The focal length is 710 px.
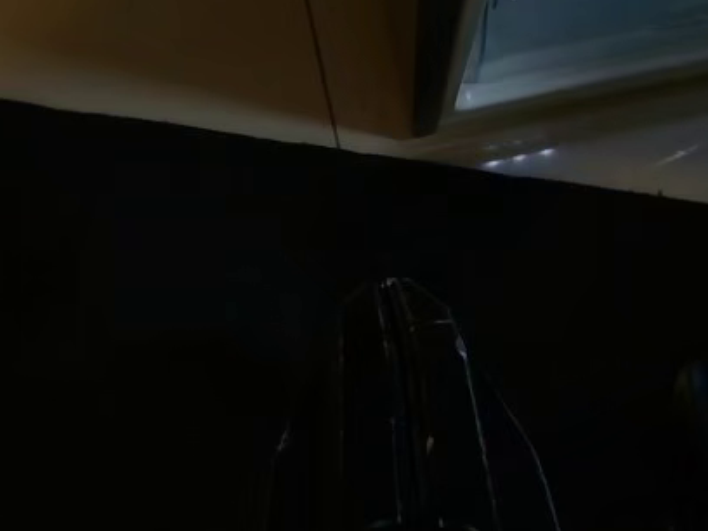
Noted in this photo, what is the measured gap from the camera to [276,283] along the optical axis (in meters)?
0.653

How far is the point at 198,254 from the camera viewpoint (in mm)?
661

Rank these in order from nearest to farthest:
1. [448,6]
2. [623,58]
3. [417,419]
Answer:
[417,419] → [448,6] → [623,58]

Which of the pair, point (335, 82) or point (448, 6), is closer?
point (448, 6)

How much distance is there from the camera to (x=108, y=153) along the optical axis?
0.680m

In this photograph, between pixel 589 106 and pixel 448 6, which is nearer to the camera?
pixel 448 6

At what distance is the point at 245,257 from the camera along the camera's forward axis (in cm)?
65.7

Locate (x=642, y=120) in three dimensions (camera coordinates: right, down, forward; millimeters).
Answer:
(257, -129, 618)

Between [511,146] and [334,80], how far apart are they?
0.176m

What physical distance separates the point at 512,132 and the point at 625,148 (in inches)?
3.92

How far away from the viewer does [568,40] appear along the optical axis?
521mm

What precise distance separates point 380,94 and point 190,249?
23.1cm

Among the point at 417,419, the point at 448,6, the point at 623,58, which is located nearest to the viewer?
the point at 417,419

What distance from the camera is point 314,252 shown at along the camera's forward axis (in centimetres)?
65.0

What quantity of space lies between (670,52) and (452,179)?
206 mm

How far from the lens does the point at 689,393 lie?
23.92 inches

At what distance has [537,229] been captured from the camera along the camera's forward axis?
2.057ft

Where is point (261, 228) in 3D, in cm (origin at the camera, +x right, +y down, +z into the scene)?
(-8.7, -3.5, 65.7)

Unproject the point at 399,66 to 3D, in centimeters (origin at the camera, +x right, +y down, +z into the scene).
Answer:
(4.3, -18.6, 64.7)

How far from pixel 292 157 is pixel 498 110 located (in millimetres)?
197

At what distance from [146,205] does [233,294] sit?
12.2cm

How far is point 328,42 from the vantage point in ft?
2.164

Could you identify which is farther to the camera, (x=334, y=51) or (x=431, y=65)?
(x=334, y=51)
